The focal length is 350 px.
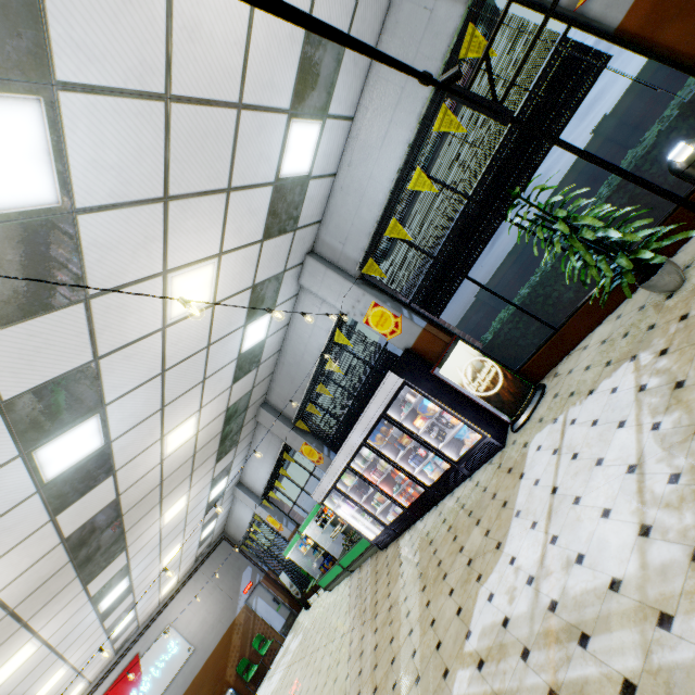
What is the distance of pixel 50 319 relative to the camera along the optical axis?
10.6 feet

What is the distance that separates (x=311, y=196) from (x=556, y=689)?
21.0 ft

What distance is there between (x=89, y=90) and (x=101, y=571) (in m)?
8.89

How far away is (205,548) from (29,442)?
14.4m

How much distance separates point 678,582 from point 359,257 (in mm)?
5900

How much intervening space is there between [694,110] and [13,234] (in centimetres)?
702

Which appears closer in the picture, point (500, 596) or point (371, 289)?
point (500, 596)

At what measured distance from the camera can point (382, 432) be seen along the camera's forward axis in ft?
24.3

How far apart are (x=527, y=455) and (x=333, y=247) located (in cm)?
494

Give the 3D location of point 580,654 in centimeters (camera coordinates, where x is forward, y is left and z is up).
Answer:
(240, -161, -212)

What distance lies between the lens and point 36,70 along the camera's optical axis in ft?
7.20

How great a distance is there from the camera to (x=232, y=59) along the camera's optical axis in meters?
3.28

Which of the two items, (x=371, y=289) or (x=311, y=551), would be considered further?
(x=311, y=551)

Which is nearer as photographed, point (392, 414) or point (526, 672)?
point (526, 672)

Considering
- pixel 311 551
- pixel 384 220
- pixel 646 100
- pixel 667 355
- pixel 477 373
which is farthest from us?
pixel 311 551

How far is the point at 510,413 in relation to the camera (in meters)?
5.77

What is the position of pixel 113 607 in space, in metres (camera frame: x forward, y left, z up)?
(9.38, 6.31, -7.02)

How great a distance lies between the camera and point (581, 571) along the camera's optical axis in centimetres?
282

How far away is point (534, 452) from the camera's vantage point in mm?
4762

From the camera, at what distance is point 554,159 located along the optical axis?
30250 millimetres

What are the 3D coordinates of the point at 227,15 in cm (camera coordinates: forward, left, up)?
(301, 104, 287)

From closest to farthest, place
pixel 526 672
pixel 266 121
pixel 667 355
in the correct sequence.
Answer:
pixel 526 672, pixel 667 355, pixel 266 121

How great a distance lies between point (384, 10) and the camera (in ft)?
15.6
